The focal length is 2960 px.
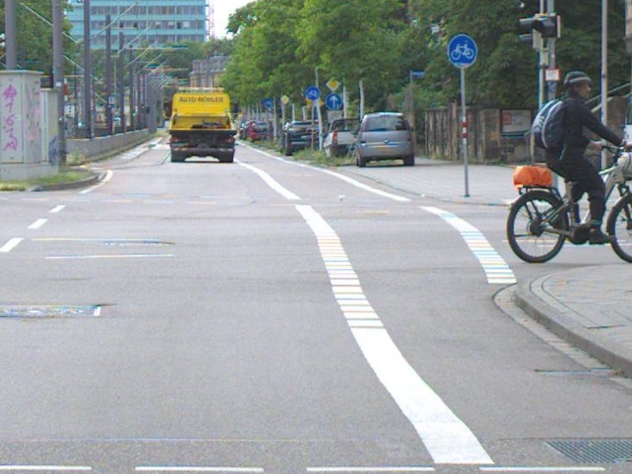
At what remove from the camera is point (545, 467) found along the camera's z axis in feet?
41.1

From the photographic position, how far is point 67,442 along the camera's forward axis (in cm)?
1337

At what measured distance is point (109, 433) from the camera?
13746 millimetres

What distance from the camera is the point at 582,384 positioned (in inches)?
669

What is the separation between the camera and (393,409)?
1517 centimetres

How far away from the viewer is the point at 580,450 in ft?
43.7

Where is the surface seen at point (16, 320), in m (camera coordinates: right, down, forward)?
(-2.19, 0.61, 21.65)

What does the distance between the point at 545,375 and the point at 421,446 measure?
4.84 m

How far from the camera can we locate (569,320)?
22.1 meters

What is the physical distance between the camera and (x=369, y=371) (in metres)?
17.9

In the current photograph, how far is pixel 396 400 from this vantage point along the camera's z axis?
1585 cm

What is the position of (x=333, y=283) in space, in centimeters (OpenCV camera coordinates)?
(15, 40, 2585)

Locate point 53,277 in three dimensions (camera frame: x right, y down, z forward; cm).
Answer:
(-235, 36, 2645)
